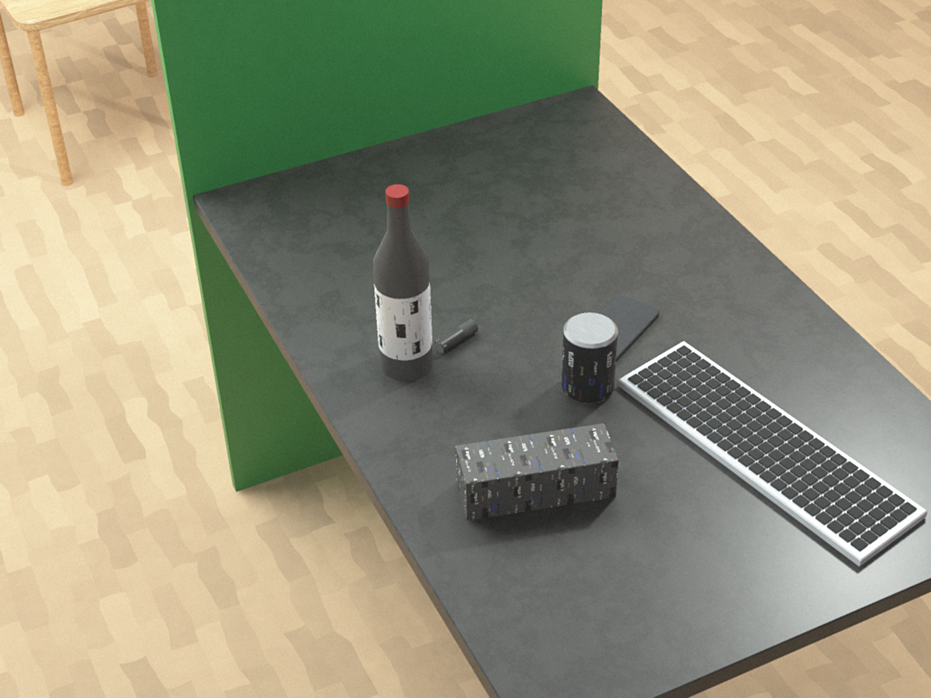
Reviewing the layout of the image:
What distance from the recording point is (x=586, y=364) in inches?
80.05

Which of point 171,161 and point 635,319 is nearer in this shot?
point 635,319

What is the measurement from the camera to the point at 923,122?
3.907m

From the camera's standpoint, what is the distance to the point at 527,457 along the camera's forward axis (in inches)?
75.26

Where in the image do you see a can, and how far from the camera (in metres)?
[589,357], 2.026 metres

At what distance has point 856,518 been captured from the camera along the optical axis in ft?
6.218

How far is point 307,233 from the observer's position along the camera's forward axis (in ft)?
7.864

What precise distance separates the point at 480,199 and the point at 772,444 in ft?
2.320

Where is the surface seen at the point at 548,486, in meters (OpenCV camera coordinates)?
(0.105, 0.176, 1.912)

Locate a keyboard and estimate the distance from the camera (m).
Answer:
(774, 453), 1.984 m

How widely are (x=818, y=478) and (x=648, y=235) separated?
0.578 metres

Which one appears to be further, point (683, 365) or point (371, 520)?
point (371, 520)

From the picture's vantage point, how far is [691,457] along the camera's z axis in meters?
2.004

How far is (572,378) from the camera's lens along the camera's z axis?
2.062 meters

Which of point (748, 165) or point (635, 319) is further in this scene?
point (748, 165)

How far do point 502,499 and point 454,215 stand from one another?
2.177 feet

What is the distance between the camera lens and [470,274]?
2.310 metres

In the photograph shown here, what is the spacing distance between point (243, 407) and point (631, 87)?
172.6cm

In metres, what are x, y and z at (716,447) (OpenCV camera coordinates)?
(0.334, 0.132, 1.997)
